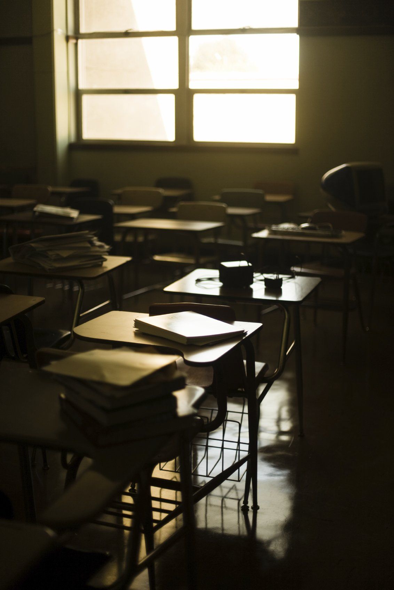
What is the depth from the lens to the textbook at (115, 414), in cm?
111.7
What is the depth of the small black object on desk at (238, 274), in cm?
261.5
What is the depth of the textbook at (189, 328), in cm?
177.1
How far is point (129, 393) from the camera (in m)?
1.117
